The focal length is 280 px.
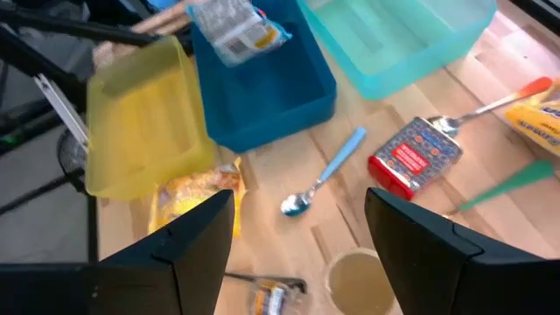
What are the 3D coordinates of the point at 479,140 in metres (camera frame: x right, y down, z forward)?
(0.247, -0.019, 0.348)

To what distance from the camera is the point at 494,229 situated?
0.306 meters

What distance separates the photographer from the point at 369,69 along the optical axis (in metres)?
0.436

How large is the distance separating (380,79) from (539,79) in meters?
0.199

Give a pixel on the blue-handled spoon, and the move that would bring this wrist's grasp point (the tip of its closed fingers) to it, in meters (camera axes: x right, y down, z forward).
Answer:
(324,178), offset (0.050, 0.013, 0.271)

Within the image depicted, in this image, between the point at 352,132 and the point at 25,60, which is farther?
the point at 25,60

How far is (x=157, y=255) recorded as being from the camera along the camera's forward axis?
0.060m

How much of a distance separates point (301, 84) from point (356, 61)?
93 mm

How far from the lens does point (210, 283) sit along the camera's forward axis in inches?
3.18

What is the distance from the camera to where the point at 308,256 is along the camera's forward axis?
35.0 cm

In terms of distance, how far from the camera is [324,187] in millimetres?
380

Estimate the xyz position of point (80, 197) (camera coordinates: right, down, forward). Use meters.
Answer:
(-1.156, 0.244, 1.646)

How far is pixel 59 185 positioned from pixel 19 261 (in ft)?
1.477

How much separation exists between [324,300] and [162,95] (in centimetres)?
45.0

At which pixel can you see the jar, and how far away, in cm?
[355, 280], 22.9 cm

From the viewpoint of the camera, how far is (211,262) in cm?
8.1

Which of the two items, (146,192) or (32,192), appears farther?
(32,192)

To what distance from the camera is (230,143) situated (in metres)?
0.396

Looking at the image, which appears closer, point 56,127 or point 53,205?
point 56,127
